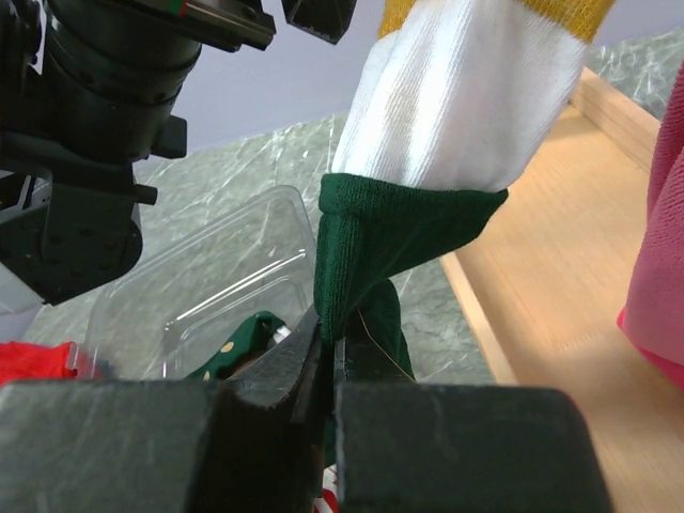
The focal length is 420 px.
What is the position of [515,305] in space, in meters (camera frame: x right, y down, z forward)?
(0.156, 0.048, 0.395)

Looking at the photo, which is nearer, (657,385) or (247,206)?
(657,385)

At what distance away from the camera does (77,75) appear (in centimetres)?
17.1

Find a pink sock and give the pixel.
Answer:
(657, 267)

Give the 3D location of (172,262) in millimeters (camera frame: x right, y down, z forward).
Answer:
(-287, 12, 676)

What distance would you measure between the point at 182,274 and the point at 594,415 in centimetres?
56.2

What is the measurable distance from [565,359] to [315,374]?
0.33 m

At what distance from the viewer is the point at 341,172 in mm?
104

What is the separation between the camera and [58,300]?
0.23m

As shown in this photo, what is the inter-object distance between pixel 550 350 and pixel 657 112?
0.30 metres

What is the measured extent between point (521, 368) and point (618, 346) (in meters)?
0.08

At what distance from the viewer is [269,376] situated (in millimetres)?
78

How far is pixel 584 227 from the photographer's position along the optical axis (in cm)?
41.1

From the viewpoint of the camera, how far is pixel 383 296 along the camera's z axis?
0.13 m

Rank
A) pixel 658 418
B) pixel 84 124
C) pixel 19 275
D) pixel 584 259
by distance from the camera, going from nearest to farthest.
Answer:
pixel 84 124 → pixel 19 275 → pixel 658 418 → pixel 584 259

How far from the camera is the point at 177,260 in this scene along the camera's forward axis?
672 mm

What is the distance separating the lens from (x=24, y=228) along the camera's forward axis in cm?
19.7

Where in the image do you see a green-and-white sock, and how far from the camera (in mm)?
(428, 139), 99 mm
